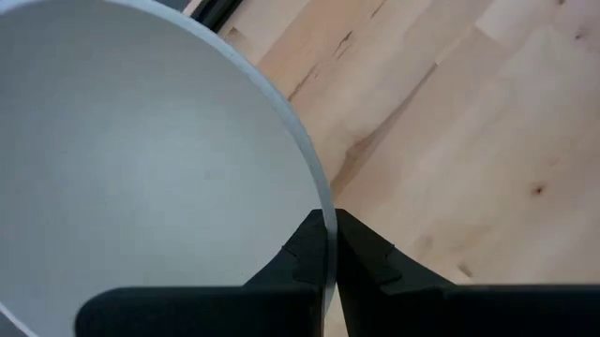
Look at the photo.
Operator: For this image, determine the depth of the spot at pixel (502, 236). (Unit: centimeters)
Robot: 27
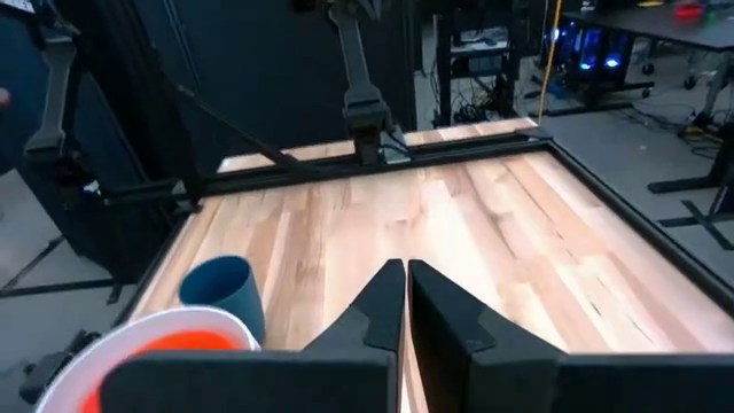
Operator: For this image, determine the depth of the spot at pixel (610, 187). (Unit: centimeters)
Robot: 60
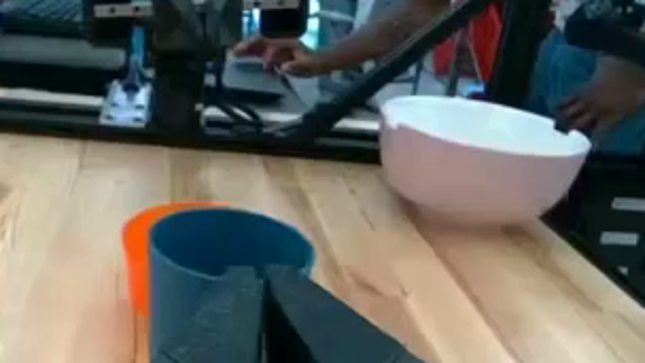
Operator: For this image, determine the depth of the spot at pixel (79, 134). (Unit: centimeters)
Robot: 72
